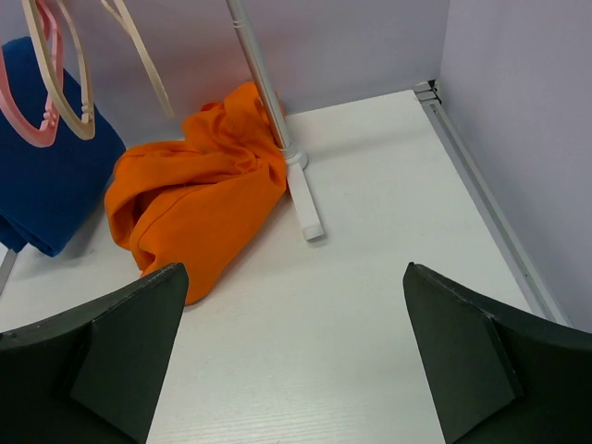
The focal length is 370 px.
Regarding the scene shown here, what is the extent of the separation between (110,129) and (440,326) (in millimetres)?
717

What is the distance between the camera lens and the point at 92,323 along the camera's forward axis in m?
0.084

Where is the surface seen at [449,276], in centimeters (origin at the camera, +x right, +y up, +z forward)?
(20.2, -7.2, 46.8)

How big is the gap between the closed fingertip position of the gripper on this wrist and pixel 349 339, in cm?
32.6

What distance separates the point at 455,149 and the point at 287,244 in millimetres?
338

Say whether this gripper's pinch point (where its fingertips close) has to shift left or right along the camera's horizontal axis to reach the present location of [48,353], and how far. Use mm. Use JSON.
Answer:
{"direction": "left", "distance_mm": 46}

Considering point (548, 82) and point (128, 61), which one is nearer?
point (548, 82)

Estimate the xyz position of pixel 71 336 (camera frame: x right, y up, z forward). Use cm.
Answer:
(-4.7, -2.4, 7.6)

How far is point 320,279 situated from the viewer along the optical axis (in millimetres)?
499

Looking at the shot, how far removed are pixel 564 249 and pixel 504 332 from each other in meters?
0.461

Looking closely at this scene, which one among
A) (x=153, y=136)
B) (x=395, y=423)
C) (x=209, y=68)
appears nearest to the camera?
(x=395, y=423)

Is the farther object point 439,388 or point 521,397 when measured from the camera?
point 439,388

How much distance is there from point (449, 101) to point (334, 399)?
0.583 m

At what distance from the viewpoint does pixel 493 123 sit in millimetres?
551

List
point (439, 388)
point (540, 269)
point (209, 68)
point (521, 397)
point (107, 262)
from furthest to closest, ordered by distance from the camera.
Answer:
point (209, 68), point (107, 262), point (540, 269), point (439, 388), point (521, 397)

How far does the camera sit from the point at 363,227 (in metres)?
0.539

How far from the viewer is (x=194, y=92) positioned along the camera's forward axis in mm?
723

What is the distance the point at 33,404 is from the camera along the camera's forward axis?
0.065 metres

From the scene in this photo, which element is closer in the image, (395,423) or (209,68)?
(395,423)

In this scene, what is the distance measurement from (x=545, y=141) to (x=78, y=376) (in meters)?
0.522

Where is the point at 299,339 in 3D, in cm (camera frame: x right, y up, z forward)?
(0.8, -14.8, 45.4)

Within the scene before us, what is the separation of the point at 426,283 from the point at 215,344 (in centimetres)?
40.1

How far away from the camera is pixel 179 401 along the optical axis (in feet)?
1.424

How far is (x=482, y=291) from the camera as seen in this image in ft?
1.468

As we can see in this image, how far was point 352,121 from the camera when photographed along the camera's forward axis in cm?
69.3

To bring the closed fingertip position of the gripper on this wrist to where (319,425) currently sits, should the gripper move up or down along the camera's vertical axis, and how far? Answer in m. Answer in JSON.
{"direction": "down", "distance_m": 0.201}

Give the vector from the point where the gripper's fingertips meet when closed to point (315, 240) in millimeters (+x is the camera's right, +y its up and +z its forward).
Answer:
(34, -8, 392)
